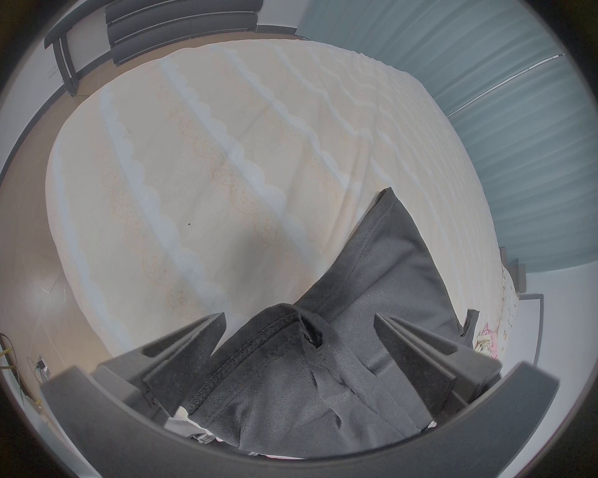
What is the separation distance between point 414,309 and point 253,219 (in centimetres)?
20.4

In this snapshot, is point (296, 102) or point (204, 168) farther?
point (296, 102)

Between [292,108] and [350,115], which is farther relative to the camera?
[350,115]

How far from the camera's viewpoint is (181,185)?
99 mm

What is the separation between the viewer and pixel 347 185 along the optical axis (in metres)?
0.156

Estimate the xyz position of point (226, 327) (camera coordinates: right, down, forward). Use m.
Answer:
(-0.048, 0.060, 0.096)

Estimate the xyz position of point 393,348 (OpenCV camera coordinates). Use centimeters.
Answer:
(5.0, 5.7, 6.7)

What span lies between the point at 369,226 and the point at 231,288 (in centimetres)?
13.2

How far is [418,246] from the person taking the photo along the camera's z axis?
0.565ft

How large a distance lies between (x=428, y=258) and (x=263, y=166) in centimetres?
22.6

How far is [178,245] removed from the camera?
94 millimetres

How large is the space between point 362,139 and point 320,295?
193mm

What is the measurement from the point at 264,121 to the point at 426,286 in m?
0.271

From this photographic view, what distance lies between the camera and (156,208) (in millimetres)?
90

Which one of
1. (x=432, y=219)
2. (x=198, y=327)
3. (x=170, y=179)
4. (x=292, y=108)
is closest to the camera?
(x=198, y=327)

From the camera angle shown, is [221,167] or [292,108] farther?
[292,108]

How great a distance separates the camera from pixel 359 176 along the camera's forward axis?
0.537ft

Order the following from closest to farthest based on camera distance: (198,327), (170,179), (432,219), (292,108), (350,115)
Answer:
(198,327), (170,179), (292,108), (350,115), (432,219)

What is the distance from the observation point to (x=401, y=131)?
0.793 feet

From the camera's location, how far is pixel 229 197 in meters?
0.112

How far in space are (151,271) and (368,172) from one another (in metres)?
0.225

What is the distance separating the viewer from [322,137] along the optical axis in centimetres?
15.8

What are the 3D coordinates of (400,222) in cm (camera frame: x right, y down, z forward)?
(11.3, -1.8, 16.1)
